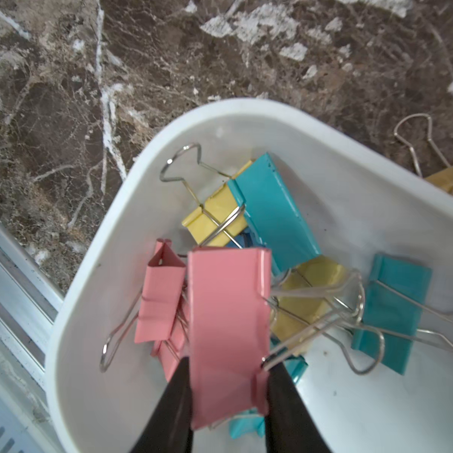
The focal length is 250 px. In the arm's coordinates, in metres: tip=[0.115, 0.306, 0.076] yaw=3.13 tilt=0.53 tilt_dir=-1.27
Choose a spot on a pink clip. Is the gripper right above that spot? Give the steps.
Pink clip: pixel (229, 364)
Spot straight below the gripper: (227, 372)
Offset right in the image ≈ 0.003 m
Offset up in the image ≈ 0.011 m
Image right, in the arm's axes = (cos(yaw), sin(yaw)) = (cos(3.13), sin(3.13)) = (-1.000, 0.012)
Image up, in the arm's axes = (-sin(yaw), cos(yaw)) = (-0.012, -1.000)
Move = offset right · image right + offset up · image up = 0.003 · (-1.000, 0.012) + 0.011 · (-0.012, -1.000) = (-0.003, -0.011) m
Target = tip + move = (0.115, 0.306) + (-0.003, -0.011) = (0.112, 0.295) m
Distance to move = √((-0.003)² + (-0.011)²) = 0.011 m
Lined up (within 0.02 m)? 0.011 < 0.02, so yes
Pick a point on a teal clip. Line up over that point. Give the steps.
Teal clip: pixel (277, 225)
Spot straight below the gripper: (227, 372)
Offset right in the image ≈ 0.018 m
Offset up in the image ≈ 0.053 m
Image right, in the arm's axes = (cos(yaw), sin(yaw)) = (cos(3.13), sin(3.13)) = (-1.000, 0.012)
Image up, in the arm's axes = (-sin(yaw), cos(yaw)) = (-0.012, -1.000)
Move = offset right · image right + offset up · image up = 0.018 · (-1.000, 0.012) + 0.053 · (-0.012, -1.000) = (-0.019, -0.053) m
Target = tip + move = (0.115, 0.306) + (-0.019, -0.053) = (0.096, 0.253) m
Distance to move = √((-0.019)² + (-0.053)²) = 0.056 m
Already lined up (within 0.02 m)? 0.056 ≥ 0.02, so no
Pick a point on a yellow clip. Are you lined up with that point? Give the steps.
Yellow clip: pixel (219, 205)
Spot straight below the gripper: (227, 372)
Offset right in the image ≈ -0.012 m
Offset up in the image ≈ 0.064 m
Image right, in the arm's axes = (cos(yaw), sin(yaw)) = (cos(3.13), sin(3.13)) = (-1.000, 0.012)
Image up, in the arm's axes = (-sin(yaw), cos(yaw)) = (-0.012, -1.000)
Move = offset right · image right + offset up · image up = -0.012 · (-1.000, 0.012) + 0.064 · (-0.012, -1.000) = (0.011, -0.064) m
Target = tip + move = (0.115, 0.306) + (0.011, -0.064) = (0.126, 0.242) m
Distance to move = √(0.011² + (-0.064)²) = 0.065 m
Lined up (within 0.02 m)? 0.065 ≥ 0.02, so no
